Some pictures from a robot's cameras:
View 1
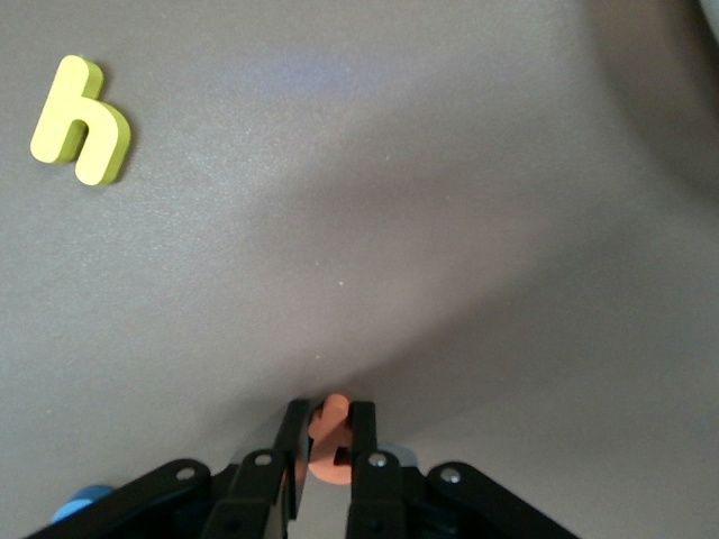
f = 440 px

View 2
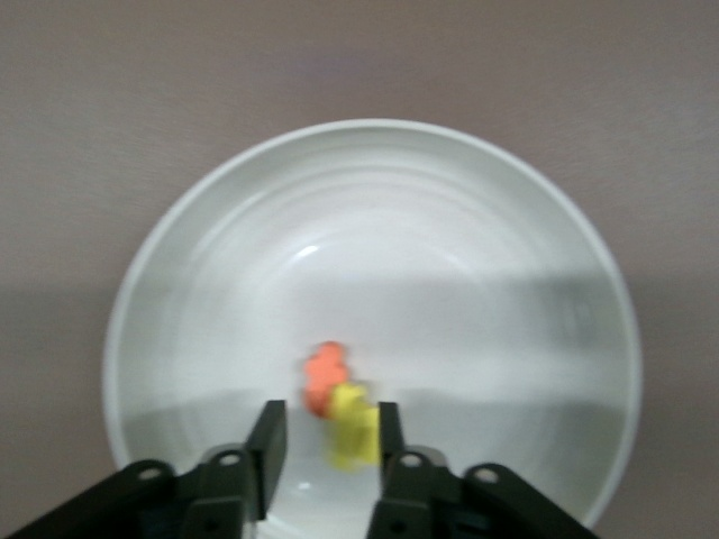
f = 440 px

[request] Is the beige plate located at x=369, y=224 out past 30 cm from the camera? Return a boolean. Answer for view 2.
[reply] False
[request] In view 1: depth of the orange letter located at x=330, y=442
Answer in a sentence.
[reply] The distance from the camera to the orange letter located at x=330, y=442 is 15.0 cm.
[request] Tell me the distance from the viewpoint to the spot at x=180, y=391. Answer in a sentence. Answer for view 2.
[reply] The spot at x=180, y=391 appears at a camera distance of 17.5 cm.
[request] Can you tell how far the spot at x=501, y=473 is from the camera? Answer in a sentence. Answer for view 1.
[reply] From the lens, the spot at x=501, y=473 is about 16.0 cm away.
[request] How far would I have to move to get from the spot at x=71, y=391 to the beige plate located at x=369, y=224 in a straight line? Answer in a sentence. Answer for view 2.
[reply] A straight line from the spot at x=71, y=391 to the beige plate located at x=369, y=224 would be 14.7 cm long.
